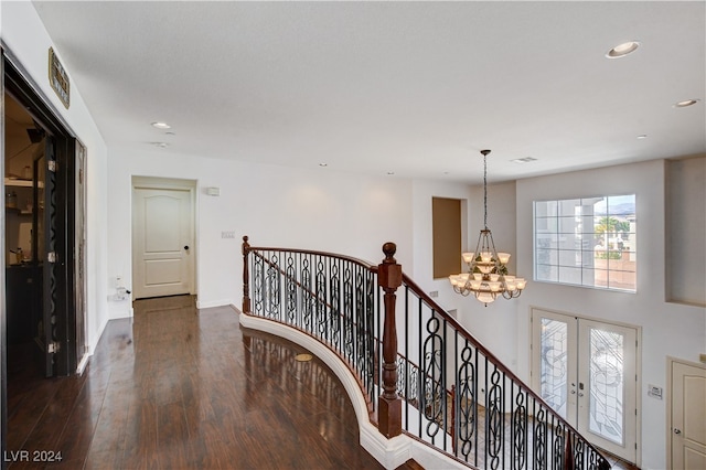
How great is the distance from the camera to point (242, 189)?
19.0 feet

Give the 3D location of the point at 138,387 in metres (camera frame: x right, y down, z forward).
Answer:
(-1.73, 1.23, 2.74)

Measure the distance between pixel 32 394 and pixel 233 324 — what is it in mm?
2112

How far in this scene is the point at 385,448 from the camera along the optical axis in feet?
6.29

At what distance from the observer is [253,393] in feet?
8.71

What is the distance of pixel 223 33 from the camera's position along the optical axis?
6.73 ft

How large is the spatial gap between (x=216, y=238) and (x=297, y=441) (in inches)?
163

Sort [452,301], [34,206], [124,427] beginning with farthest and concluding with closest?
[452,301]
[34,206]
[124,427]

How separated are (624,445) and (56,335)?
7964mm

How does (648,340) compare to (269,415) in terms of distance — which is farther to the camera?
(648,340)

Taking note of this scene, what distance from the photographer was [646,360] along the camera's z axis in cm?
541

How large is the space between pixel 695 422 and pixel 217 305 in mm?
7351

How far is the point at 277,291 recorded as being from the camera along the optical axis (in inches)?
175

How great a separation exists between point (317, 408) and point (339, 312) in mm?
866

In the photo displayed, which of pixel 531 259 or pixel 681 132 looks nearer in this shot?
pixel 681 132

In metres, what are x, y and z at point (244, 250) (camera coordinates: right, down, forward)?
(-1.48, 0.22, 4.62)

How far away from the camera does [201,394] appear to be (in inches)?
104

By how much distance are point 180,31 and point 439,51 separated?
1616 millimetres

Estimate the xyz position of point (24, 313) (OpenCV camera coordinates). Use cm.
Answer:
(-308, 74, 319)

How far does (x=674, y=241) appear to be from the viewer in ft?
17.9

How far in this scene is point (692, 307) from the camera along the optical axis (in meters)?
4.99

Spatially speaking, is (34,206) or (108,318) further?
(108,318)

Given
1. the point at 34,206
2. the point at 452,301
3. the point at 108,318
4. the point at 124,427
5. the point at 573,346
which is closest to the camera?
the point at 124,427
